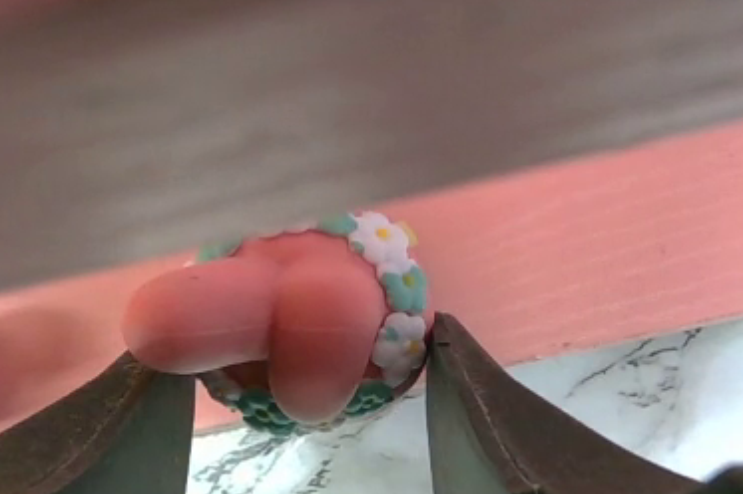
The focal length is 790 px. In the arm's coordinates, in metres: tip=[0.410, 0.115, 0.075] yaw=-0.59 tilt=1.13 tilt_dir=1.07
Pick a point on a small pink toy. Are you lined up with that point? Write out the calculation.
Small pink toy: at (301, 323)
Spot straight below the gripper: (312, 336)
Offset right in the image ≈ 0.006 m
Offset up in the image ≈ -0.002 m
Image right, in the arm's axes = (cos(yaw), sin(yaw)) = (cos(-0.59), sin(-0.59)) = (0.831, -0.556)
Image up, in the arm's axes = (-sin(yaw), cos(yaw)) = (0.556, 0.831)
Move = offset right · image right + offset up · image up = 0.006 · (0.831, -0.556) + (-0.002) · (0.556, 0.831) = (0.004, -0.005) m
New position = tip + move = (0.410, 0.115) + (0.004, -0.005) = (0.414, 0.110) m
Distance to move = √(0.004² + (-0.005)²) = 0.006 m
Lined up (within 0.02 m)? 0.006 < 0.02, so yes
